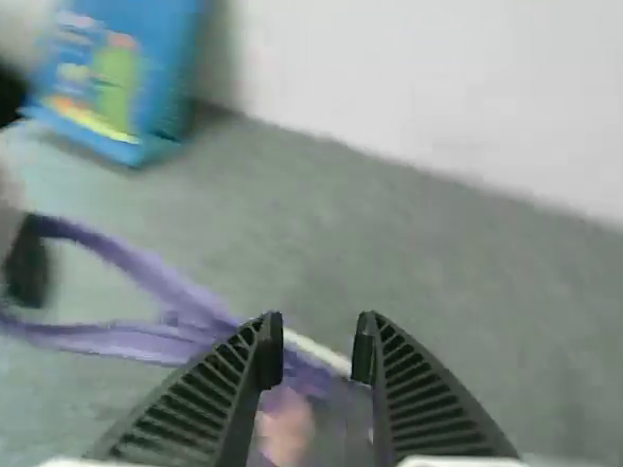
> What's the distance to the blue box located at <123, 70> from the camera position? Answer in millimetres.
529 millimetres
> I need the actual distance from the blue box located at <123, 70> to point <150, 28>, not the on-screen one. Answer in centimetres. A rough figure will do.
6 centimetres
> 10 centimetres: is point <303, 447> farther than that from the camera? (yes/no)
yes
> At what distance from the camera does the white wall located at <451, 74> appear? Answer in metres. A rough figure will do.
0.44 metres
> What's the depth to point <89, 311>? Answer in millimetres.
386 millimetres
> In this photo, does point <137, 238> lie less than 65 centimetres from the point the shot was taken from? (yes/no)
yes
